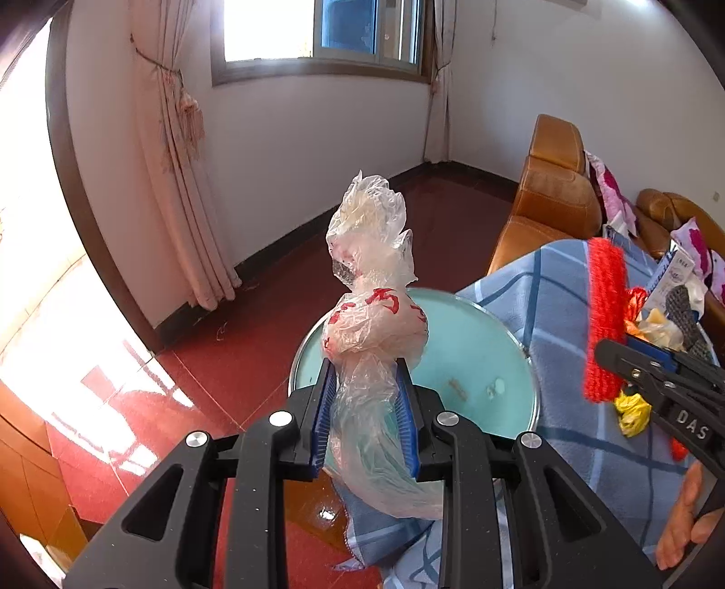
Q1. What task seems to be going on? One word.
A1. Cleaning

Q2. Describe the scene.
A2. A gripper holds a crumpled clear plastic bag over a round mint-green container in a room with a dark red floor. To the right, a blue patterned cloth has assorted items on it, with brown leather seating behind. A window and pink curtains are at the back.

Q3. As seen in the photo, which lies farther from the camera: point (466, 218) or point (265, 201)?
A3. point (466, 218)

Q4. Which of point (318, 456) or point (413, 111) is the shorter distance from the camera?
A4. point (318, 456)

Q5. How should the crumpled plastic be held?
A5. Pinch it firmly around the middle.

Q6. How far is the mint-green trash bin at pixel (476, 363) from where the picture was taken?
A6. about 0.305 m

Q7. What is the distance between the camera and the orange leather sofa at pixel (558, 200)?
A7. about 0.890 m

